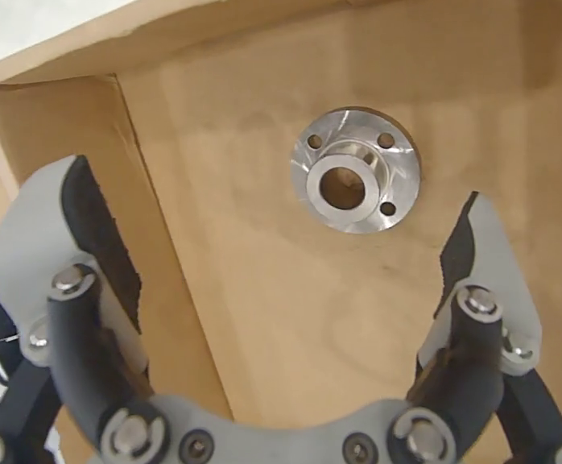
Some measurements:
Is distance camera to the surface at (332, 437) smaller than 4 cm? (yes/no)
No.
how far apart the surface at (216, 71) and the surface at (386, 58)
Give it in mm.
My estimate is 77 mm.
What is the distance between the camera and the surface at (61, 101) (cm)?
Depth: 17.6 cm.
